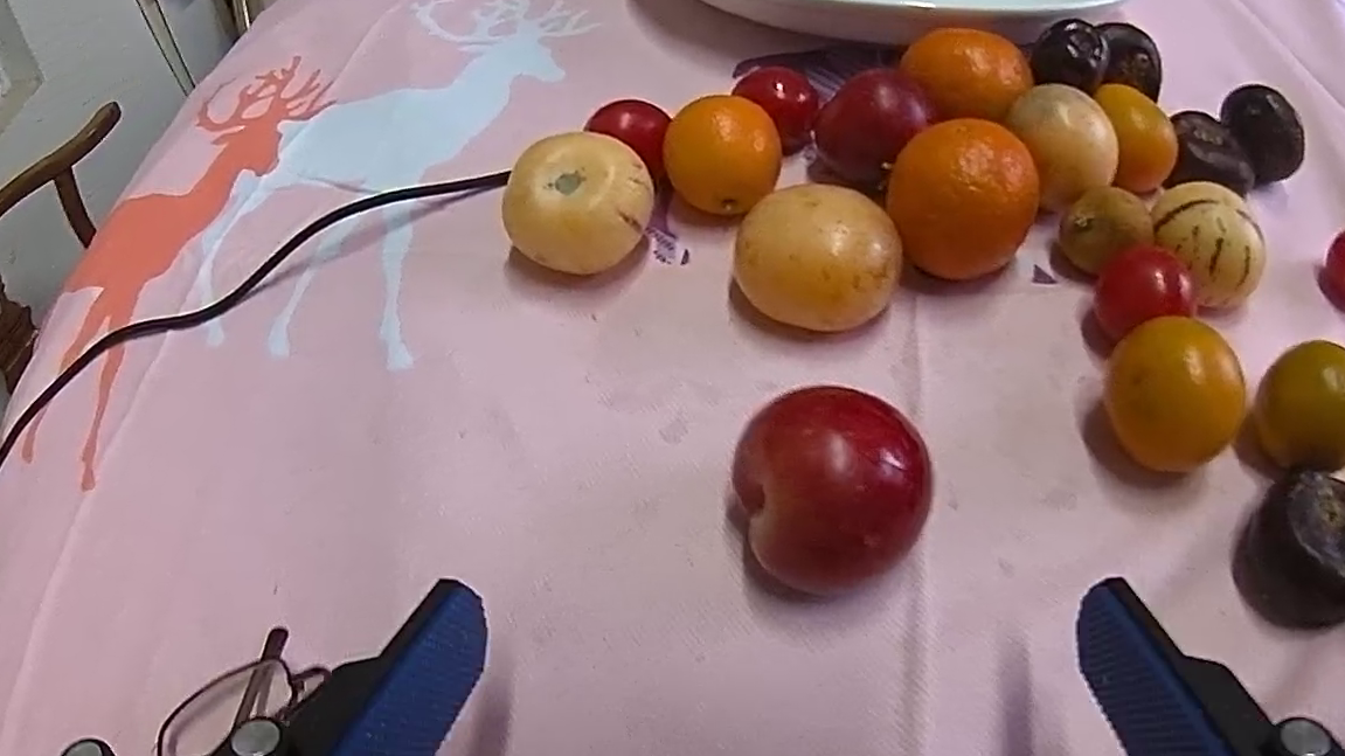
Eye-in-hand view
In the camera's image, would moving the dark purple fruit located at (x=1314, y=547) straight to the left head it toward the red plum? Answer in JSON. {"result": "yes"}
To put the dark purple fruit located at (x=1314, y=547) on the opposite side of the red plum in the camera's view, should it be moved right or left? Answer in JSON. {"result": "left"}
